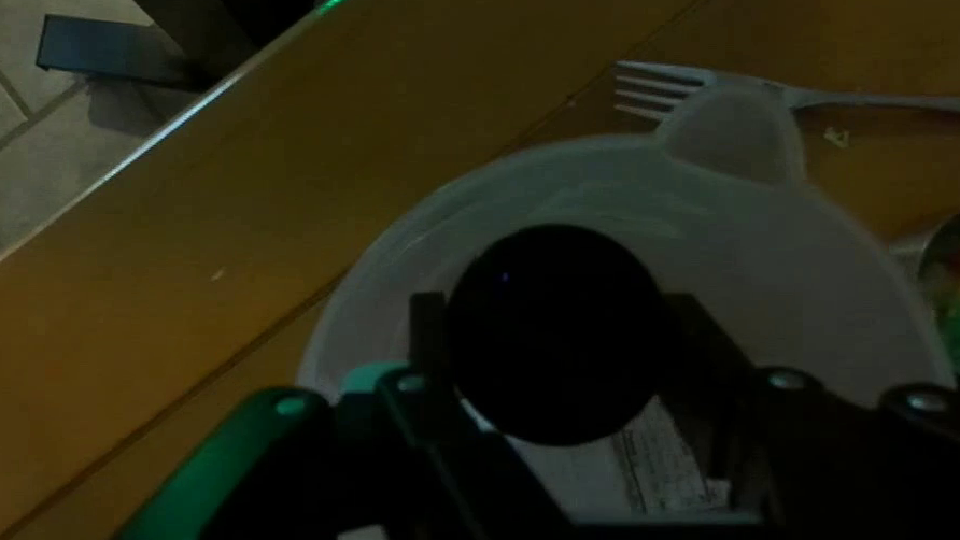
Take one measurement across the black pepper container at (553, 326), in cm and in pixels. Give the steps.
Actual span ~ 4.4 cm
Opposite edges: (556, 226), (556, 445)
Apparent span = 445 - 226 = 219 px
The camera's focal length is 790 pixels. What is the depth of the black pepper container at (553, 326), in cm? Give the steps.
Depth = focal length * actual span / apparent span = 790 * 4.4 / 219 = 15.9 cm
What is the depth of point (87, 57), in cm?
113.2
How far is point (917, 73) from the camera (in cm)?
28.8
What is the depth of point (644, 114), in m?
0.288
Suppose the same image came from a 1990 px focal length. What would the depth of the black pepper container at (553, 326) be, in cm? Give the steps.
Depth = focal length * actual span / apparent span = 1990 * 4.4 / 219 = 40.0 cm
